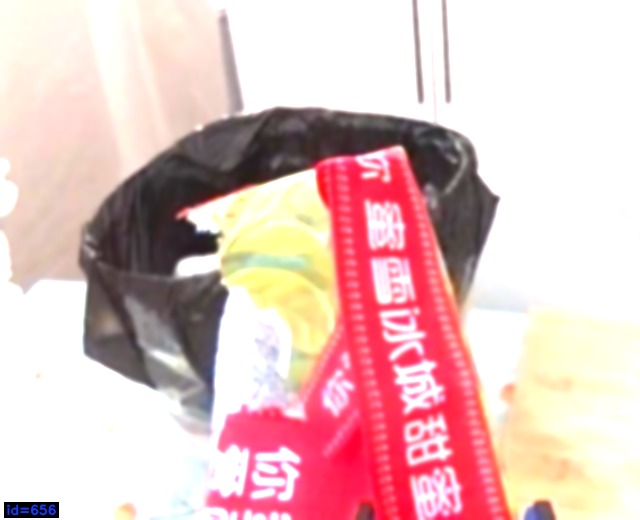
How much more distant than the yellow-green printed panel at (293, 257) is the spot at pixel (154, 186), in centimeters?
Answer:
27.7cm
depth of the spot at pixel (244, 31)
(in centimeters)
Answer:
143.2cm
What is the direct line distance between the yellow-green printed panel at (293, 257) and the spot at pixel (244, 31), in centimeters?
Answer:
141.3cm
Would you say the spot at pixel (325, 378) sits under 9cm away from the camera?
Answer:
no
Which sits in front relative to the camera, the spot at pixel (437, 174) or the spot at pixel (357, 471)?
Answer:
the spot at pixel (357, 471)
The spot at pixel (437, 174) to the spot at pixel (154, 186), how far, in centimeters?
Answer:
20.2cm
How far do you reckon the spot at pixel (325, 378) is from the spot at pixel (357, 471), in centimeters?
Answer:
2.7cm
